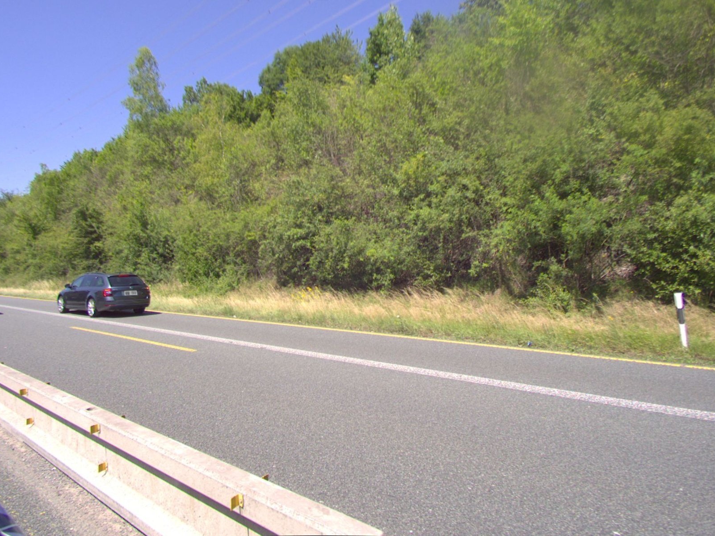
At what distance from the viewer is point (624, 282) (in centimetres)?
1100

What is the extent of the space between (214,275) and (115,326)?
8.12 metres

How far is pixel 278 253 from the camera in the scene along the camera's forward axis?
18.1 m

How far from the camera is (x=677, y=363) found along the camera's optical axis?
701cm

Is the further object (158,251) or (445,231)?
(158,251)

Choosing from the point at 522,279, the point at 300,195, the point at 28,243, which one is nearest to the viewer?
the point at 522,279

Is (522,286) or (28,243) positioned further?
(28,243)

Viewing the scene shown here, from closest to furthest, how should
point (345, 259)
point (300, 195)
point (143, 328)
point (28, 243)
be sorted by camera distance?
1. point (143, 328)
2. point (345, 259)
3. point (300, 195)
4. point (28, 243)

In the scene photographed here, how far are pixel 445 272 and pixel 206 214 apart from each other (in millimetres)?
14915

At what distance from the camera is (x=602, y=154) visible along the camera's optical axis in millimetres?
10920

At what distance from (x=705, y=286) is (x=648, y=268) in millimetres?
1071

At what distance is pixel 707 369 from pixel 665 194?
16.7 feet

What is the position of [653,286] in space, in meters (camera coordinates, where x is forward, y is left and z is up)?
(10.59, -6.65, -0.40)

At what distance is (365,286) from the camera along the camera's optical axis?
1541cm

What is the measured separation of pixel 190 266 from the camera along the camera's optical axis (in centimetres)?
2091

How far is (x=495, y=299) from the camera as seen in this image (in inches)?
492

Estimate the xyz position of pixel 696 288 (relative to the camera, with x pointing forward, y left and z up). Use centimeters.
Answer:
(982, -702, -42)

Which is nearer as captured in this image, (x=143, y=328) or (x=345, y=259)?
(x=143, y=328)

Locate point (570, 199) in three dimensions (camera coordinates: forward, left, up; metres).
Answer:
(10.98, -5.04, 1.57)

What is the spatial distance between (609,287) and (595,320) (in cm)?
143

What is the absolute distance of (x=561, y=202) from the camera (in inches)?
441

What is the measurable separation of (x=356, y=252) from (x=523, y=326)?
6.77 metres

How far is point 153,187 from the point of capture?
33136 mm
